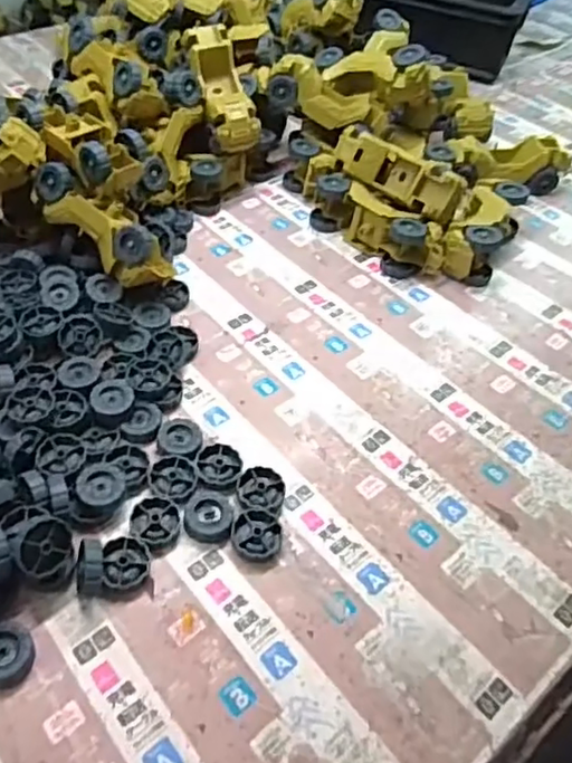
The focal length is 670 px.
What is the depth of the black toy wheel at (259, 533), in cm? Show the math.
Endpoints: (256, 509), (256, 563)
True size ≈ 4.1 cm
Apparent size = 563 − 509 = 54 px
Distance from the camera = focal length × true size ÷ apparent size = 670 × 4.1 ÷ 54 = 50.9 cm
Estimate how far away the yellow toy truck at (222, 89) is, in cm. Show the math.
Endpoints: (197, 27), (244, 154)
True size ≈ 16.3 cm
Apparent size = √((244 − 197)² + (154 − 27)²) = 135 px
Distance from the camera = focal length × true size ÷ apparent size = 670 × 16.3 ÷ 135 = 80.9 cm
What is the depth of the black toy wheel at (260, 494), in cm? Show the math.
Endpoints: (260, 466), (260, 511)
True size ≈ 3.7 cm
Apparent size = 511 − 466 = 45 px
Distance from the camera = focal length × true size ÷ apparent size = 670 × 3.7 ÷ 45 = 55.1 cm
